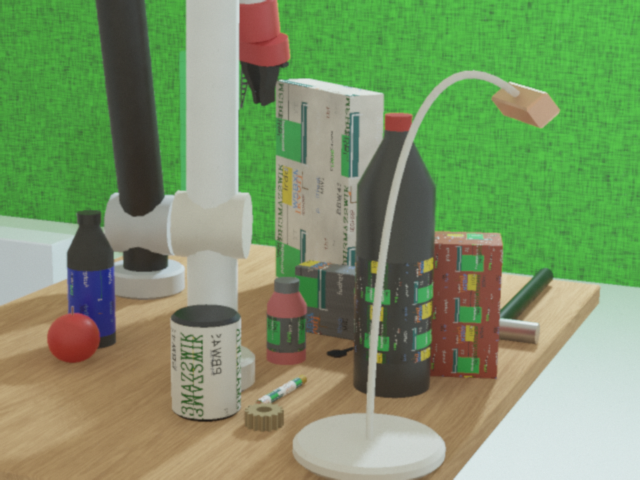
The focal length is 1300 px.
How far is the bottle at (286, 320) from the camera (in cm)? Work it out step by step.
Actual size ≈ 10.4 cm
Endpoints: (286, 277), (286, 364)
Apparent size = 364 - 277 = 87 px
Depth = focal length * actual size / apparent size = 1300 * 10.4 / 87 = 155.4 cm
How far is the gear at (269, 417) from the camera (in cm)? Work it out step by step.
Actual size ≈ 4.0 cm
Endpoints: (245, 417), (283, 417)
Apparent size = 283 - 245 = 38 px
Depth = focal length * actual size / apparent size = 1300 * 4.0 / 38 = 136.8 cm
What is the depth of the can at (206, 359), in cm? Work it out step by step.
Actual size ≈ 12.5 cm
Endpoints: (206, 304), (206, 421)
Apparent size = 421 - 304 = 117 px
Depth = focal length * actual size / apparent size = 1300 * 12.5 / 117 = 138.9 cm
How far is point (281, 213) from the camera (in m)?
1.88
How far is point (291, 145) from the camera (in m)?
1.83
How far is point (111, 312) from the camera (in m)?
1.61
